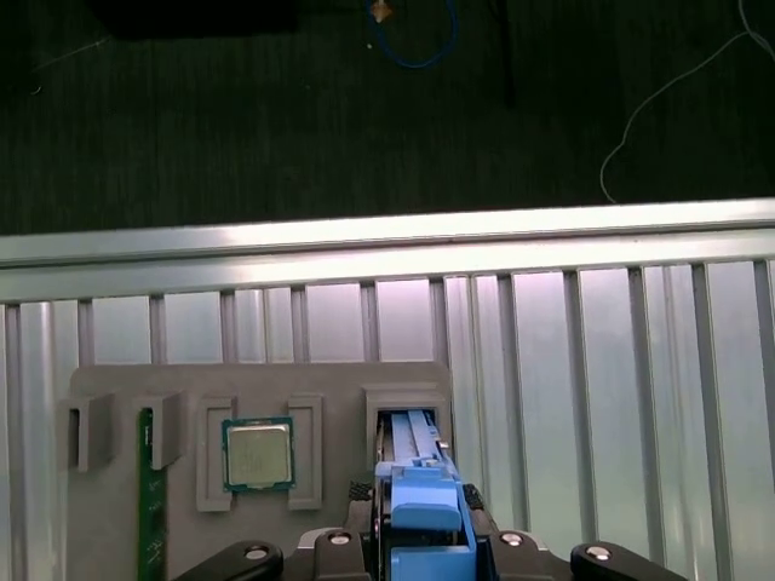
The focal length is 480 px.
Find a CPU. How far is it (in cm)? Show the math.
Location: (257, 452)
Edges: (223, 456), (294, 452)
Size in the image = sqrt((294 - 223)**2 + (456 - 452)**2) = 71 px
Physical size ~ 3.6 cm
Depth = focal length * physical size / size in the image = 480 * 3.6 / 71 = 24.3 cm
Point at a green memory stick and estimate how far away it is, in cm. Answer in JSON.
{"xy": [151, 510], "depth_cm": 24.0}
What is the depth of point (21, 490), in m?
0.26
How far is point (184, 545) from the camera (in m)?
0.25
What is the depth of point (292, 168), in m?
1.09
